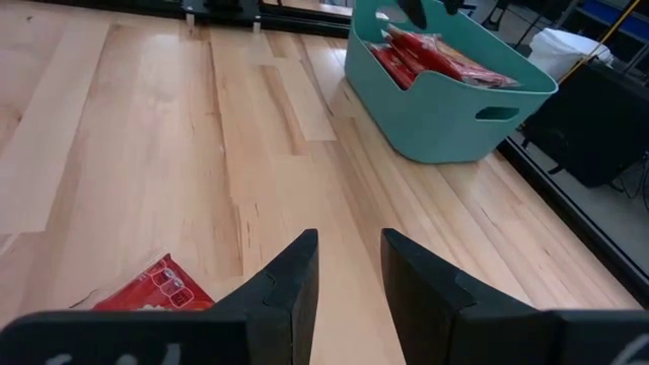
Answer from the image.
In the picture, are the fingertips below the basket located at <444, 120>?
yes
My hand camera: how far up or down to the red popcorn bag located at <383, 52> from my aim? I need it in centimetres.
up: 6.8 centimeters
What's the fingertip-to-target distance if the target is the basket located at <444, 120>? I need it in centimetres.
28.7 centimeters
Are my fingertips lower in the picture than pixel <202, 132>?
yes
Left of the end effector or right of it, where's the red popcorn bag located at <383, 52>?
right
